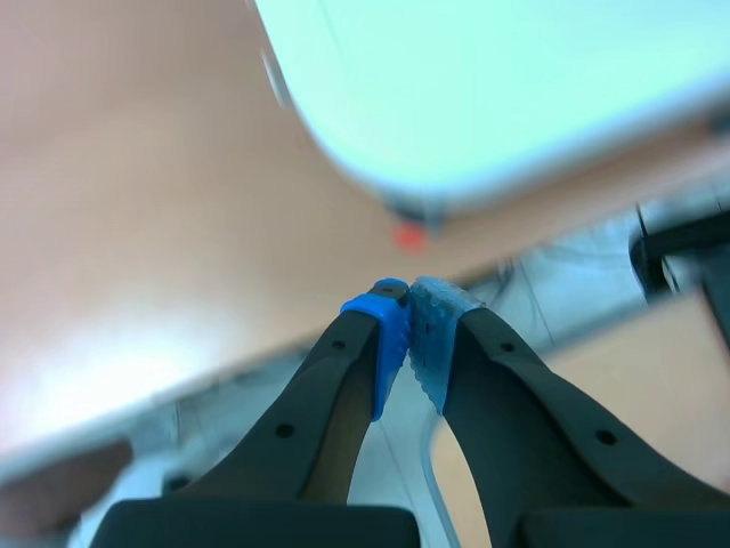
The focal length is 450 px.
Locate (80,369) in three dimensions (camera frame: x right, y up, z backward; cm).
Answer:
(-22.4, -6.8, -34.5)

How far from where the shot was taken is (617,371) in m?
0.345

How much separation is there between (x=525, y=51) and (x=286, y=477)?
148 mm

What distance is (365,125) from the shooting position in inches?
5.92

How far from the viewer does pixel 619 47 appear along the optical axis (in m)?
0.144

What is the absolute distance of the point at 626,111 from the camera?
0.468 feet

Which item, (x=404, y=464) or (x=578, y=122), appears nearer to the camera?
(x=578, y=122)

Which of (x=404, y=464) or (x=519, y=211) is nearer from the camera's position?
(x=519, y=211)

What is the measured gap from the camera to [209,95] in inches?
13.45

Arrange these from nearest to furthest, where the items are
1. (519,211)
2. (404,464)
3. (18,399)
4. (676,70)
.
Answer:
(676,70) → (519,211) → (18,399) → (404,464)

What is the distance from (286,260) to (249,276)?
0.101ft

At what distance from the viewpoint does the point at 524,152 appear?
14.5 cm

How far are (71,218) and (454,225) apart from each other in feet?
0.976

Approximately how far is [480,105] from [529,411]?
0.353 ft

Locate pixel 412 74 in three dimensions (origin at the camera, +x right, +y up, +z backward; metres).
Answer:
(0.015, 0.070, -0.150)

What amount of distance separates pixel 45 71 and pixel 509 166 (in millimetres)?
394

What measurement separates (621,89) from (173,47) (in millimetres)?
331

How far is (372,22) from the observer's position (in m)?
0.152

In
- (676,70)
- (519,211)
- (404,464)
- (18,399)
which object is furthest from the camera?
(404,464)

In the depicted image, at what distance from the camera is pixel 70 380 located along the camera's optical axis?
346mm

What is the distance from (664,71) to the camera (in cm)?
14.2

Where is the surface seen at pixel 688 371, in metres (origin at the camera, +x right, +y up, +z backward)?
(0.243, -0.068, -0.337)

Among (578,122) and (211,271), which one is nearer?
(578,122)
